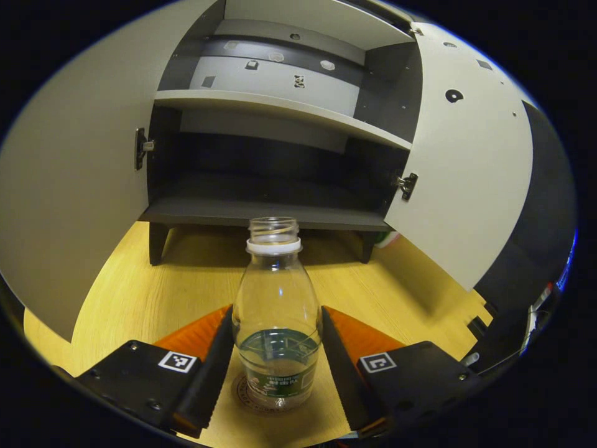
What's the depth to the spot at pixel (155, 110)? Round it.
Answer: 7 in
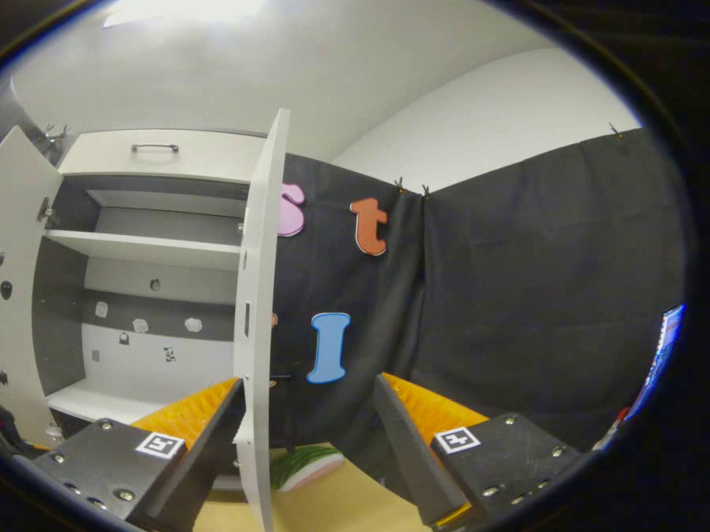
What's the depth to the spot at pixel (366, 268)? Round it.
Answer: 37 in
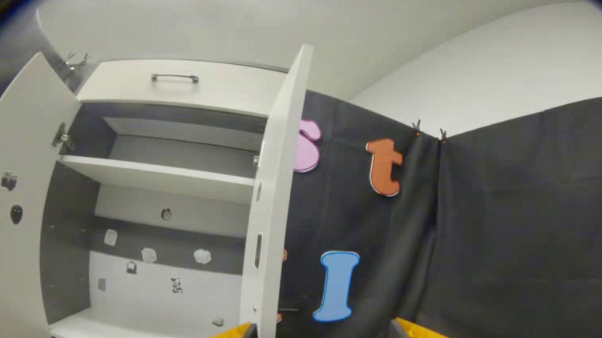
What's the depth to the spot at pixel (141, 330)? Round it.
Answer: 18 in
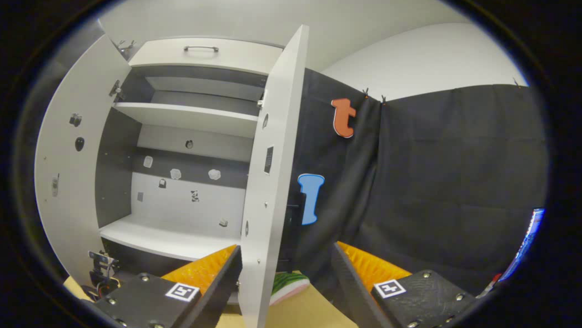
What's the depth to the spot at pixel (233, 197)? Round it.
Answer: 24 in
